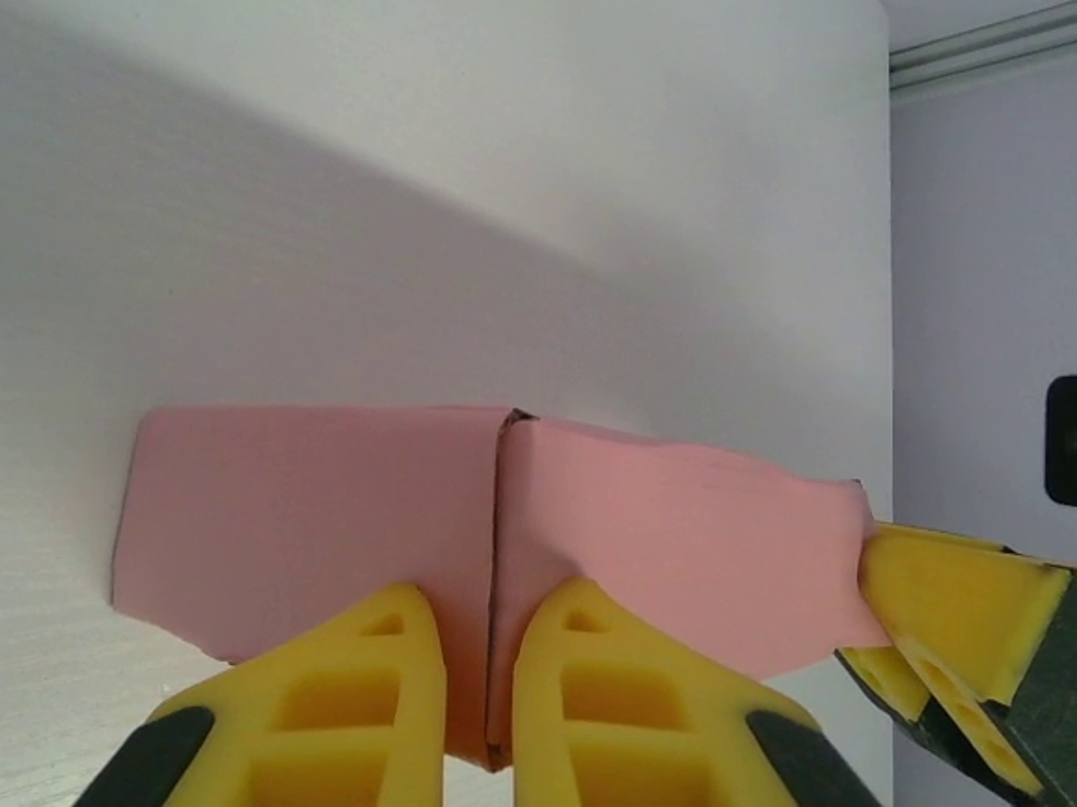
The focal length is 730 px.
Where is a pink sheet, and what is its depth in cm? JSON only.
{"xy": [271, 517], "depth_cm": 11.4}
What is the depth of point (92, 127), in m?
0.144
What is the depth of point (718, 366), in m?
0.363
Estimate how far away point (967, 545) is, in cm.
17.9
